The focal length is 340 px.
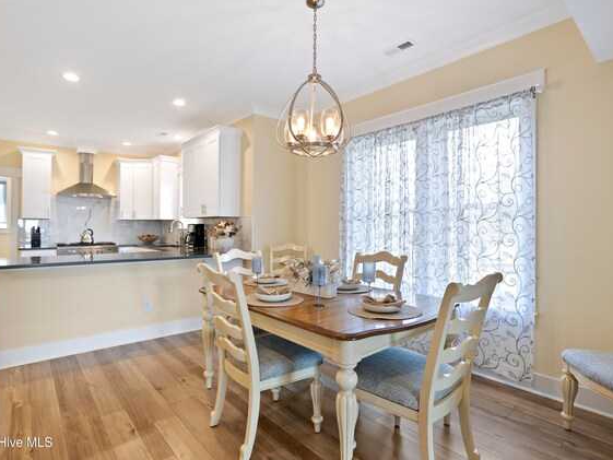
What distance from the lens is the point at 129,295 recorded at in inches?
139

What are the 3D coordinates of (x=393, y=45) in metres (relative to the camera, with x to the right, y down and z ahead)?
(0.74, -1.55, 2.83)

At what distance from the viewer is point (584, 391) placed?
223 centimetres

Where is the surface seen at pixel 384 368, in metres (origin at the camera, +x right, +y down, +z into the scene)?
(0.39, 0.70, 1.71)

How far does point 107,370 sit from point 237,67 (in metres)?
2.96

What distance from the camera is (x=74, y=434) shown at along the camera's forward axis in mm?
1962

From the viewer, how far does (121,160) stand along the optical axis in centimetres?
607

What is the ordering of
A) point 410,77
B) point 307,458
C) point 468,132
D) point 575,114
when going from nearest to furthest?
1. point 307,458
2. point 575,114
3. point 468,132
4. point 410,77

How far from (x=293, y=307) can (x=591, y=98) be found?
2.39 m

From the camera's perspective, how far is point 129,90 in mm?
3683

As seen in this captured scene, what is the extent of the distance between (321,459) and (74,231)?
20.3 ft

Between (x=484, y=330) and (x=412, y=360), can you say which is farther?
(x=484, y=330)

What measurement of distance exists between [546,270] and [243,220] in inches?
127

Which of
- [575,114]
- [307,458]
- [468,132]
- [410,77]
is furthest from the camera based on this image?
[410,77]

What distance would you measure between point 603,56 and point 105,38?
357 centimetres

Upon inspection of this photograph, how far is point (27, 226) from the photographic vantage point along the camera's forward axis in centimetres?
568

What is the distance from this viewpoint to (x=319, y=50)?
115 inches

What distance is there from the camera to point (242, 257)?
9.55ft

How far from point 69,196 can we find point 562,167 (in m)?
6.97

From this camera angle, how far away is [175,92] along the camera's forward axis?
3.77 metres

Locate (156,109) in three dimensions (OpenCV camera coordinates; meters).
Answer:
(-1.93, -1.55, 4.31)

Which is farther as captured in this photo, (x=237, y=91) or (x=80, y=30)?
(x=237, y=91)

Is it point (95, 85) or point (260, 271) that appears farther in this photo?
point (95, 85)
